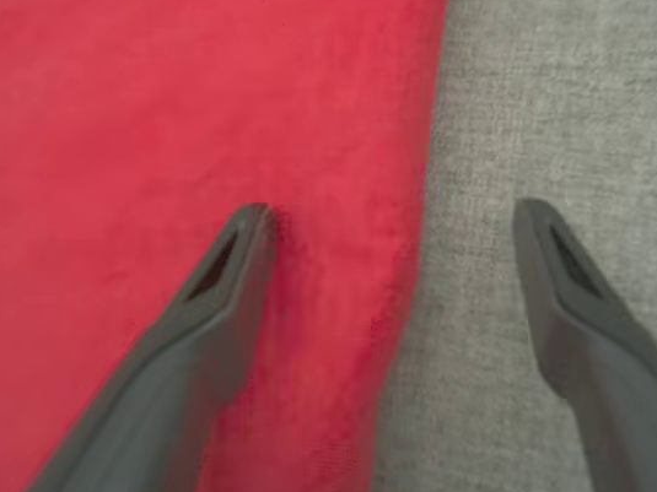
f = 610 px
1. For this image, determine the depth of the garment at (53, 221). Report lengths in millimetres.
It's about 124 mm away.
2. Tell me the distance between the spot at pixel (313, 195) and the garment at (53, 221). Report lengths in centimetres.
5.5 cm or so.
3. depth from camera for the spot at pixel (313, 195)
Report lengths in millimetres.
About 107 mm from the camera.
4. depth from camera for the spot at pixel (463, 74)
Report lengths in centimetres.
Estimated at 12.0 cm.
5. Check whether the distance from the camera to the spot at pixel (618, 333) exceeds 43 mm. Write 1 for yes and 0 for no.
1
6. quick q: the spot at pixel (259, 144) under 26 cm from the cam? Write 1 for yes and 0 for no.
1
